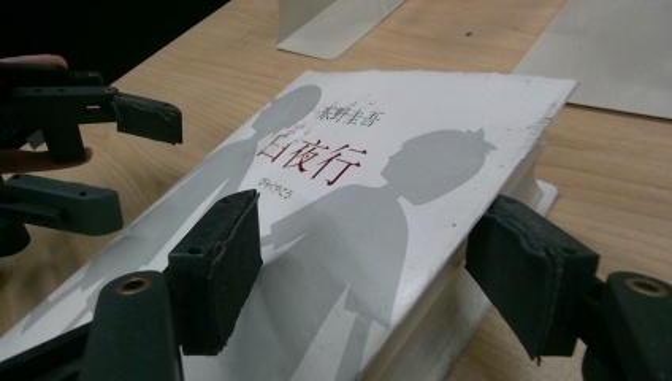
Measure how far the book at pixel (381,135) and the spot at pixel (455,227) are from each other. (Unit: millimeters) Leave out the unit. 49
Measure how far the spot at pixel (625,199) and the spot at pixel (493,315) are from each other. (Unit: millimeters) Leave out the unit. 72
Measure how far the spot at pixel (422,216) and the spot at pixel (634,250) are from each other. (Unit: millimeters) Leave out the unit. 98
